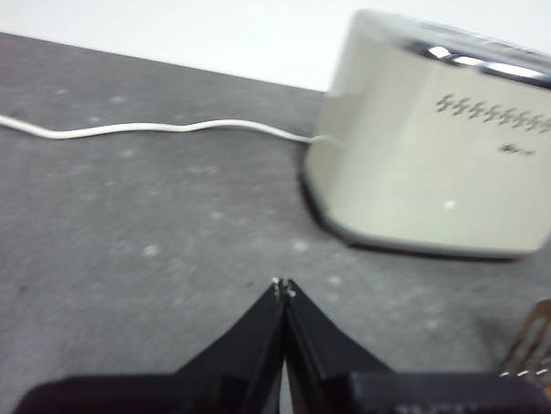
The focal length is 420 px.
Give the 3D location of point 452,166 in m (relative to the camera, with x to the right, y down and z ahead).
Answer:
(0.140, -0.032, 0.328)

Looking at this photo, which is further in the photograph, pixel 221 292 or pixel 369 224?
pixel 369 224

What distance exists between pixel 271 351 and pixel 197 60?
0.701 m

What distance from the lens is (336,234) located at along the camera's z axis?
39.1cm

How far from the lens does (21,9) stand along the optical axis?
62.8cm

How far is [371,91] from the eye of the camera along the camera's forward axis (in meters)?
0.317

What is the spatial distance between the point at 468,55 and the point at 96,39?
59.1 centimetres

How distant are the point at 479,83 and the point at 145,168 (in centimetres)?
30.1

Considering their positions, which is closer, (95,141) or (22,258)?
(22,258)

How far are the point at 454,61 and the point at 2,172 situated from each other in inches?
14.36

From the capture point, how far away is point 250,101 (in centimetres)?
65.0

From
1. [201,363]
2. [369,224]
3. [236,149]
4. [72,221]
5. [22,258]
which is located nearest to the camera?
[201,363]

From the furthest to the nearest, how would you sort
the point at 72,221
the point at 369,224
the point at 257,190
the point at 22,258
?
the point at 257,190, the point at 369,224, the point at 72,221, the point at 22,258

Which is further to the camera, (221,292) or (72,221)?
(72,221)

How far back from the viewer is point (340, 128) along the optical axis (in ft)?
1.181

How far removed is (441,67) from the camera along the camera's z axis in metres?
0.286

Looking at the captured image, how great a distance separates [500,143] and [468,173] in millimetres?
31

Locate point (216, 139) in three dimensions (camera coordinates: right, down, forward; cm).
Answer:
(-7.1, -8.3, 50.8)

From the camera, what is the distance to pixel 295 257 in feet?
1.145

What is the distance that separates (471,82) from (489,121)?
3.7 cm

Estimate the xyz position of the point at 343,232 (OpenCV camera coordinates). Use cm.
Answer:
(6.1, 2.3, 37.2)

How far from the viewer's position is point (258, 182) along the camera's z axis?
443mm

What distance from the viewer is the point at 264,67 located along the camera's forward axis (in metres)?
0.757
